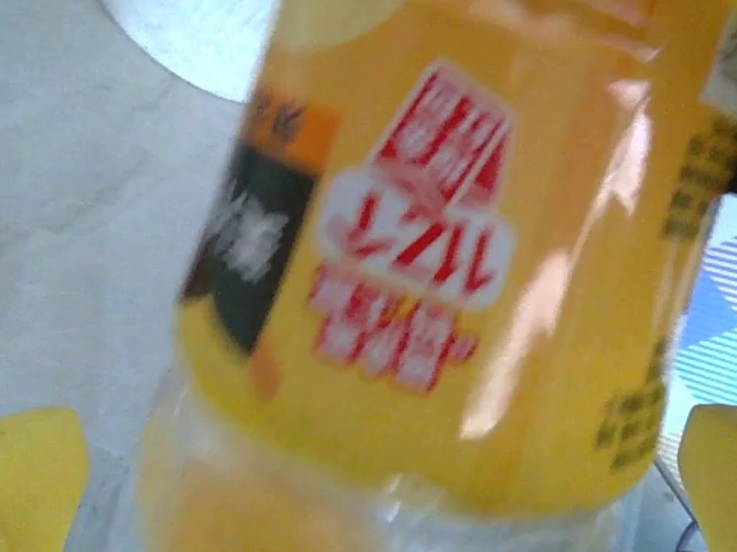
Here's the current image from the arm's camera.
Cam view up-or-down from the gripper axis for the crushed red-and-yellow labelled bottle near column 465, row 26: up
fingertip-to-crushed red-and-yellow labelled bottle near column 465, row 26 lateral offset: right 0.8 centimeters
the crushed red-and-yellow labelled bottle near column 465, row 26 z-depth: 5.9 centimeters
